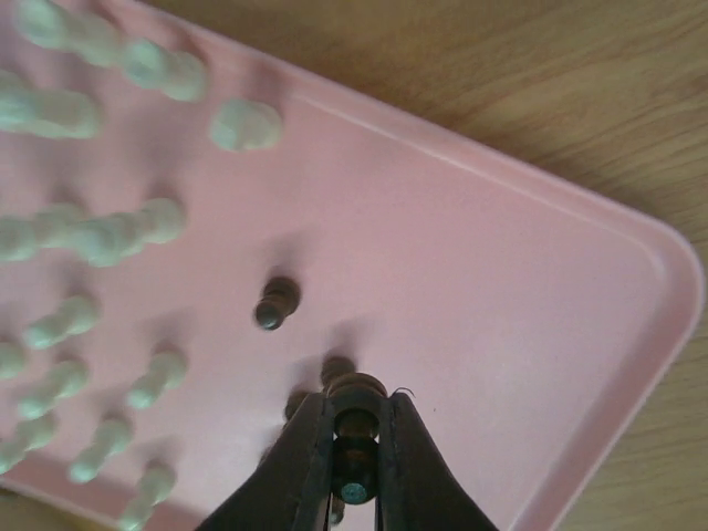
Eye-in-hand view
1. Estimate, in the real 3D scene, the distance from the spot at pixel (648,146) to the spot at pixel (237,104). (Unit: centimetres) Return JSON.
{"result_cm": 14.7}
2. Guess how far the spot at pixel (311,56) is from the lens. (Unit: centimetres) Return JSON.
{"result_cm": 15.7}
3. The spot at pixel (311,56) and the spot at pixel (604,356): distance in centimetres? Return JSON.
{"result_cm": 16.7}
